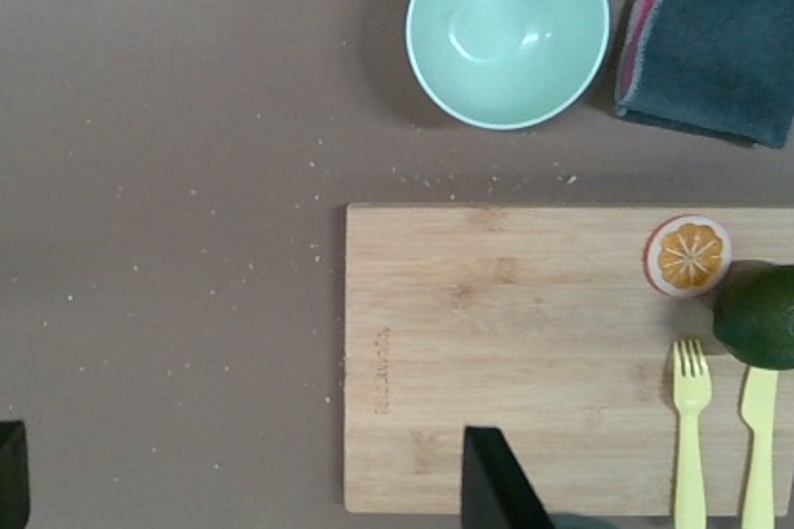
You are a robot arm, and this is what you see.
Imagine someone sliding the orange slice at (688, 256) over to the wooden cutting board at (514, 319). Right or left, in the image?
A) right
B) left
B)
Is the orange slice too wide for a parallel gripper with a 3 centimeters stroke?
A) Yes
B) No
A)
